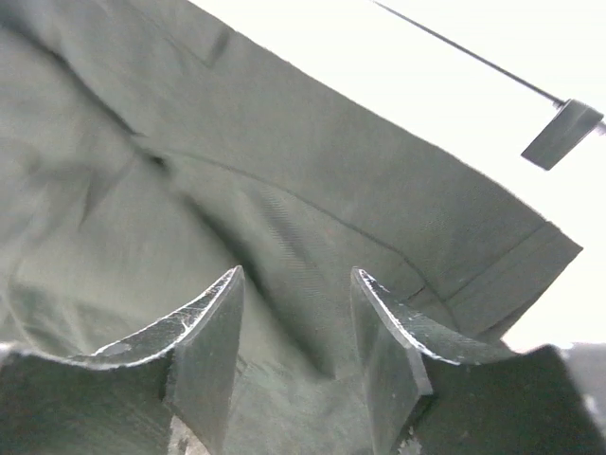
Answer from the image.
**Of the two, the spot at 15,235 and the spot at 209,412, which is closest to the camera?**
spot at 209,412

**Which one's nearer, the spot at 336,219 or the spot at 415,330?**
spot at 415,330

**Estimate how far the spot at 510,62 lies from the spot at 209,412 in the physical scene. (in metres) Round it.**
0.16

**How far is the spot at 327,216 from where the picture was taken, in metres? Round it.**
0.21

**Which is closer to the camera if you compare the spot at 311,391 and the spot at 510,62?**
spot at 510,62

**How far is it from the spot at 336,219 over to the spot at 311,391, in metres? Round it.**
0.11

